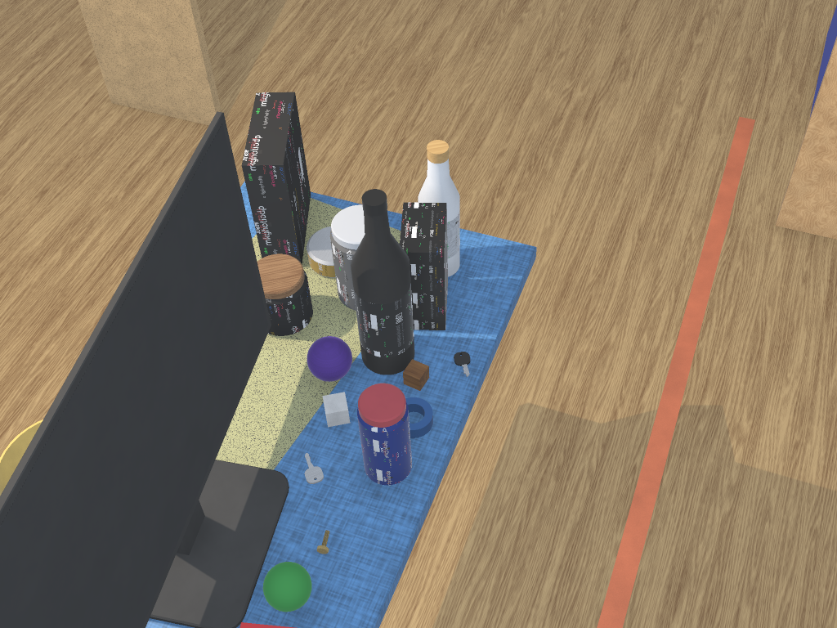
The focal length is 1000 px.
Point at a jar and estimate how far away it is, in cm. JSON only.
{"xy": [285, 293], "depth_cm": 138.2}
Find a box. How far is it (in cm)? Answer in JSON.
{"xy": [427, 262], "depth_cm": 133.8}
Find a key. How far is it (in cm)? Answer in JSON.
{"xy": [313, 472], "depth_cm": 129.3}
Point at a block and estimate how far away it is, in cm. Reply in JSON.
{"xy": [416, 374], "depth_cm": 136.2}
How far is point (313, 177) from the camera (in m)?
3.097
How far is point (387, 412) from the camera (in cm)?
117.7
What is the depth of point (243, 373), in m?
1.281
